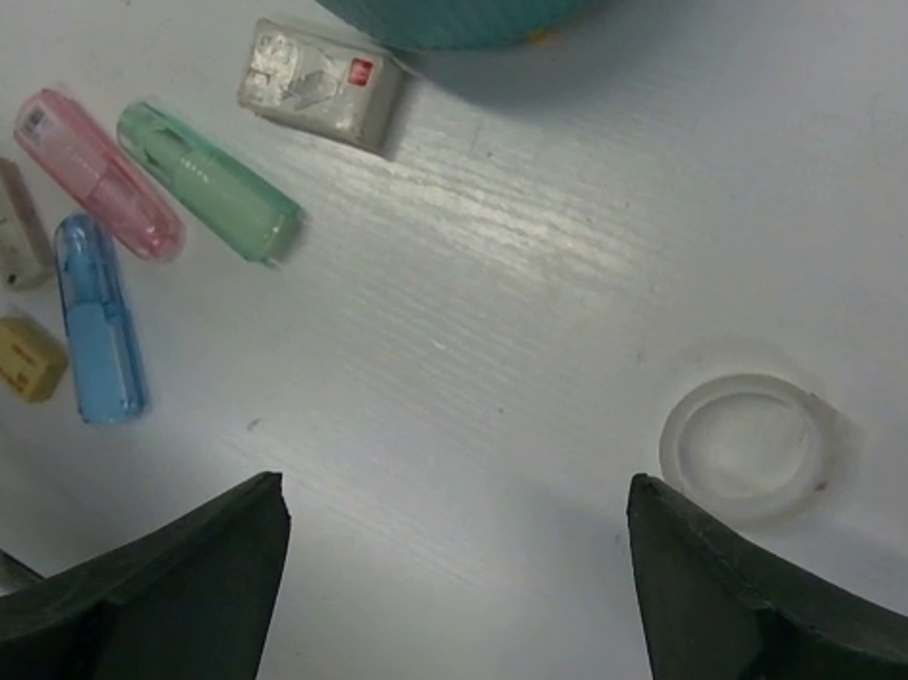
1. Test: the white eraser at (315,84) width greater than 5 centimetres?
no
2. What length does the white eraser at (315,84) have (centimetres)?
5.4 centimetres
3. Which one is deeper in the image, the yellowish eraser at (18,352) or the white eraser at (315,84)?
the yellowish eraser
